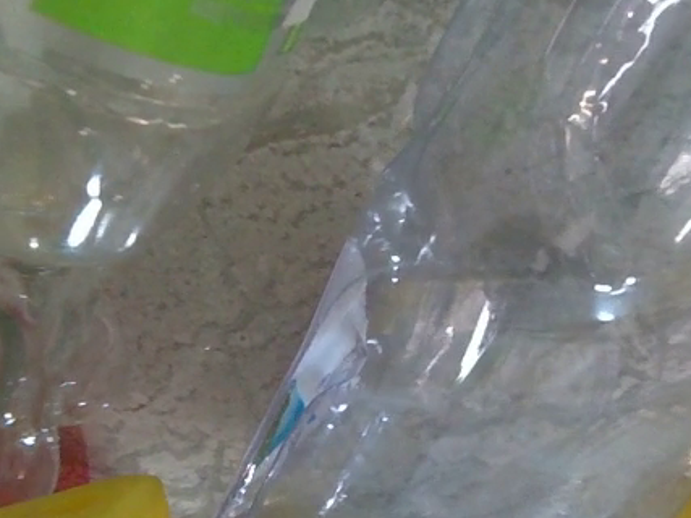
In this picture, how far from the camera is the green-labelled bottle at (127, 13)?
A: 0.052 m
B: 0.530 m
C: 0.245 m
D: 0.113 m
A: 0.052 m
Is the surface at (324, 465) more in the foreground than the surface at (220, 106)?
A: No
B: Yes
A: No
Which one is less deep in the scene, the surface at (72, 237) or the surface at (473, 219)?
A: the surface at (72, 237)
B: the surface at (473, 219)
A: the surface at (72, 237)
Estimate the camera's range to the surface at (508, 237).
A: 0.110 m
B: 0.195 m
A: 0.110 m
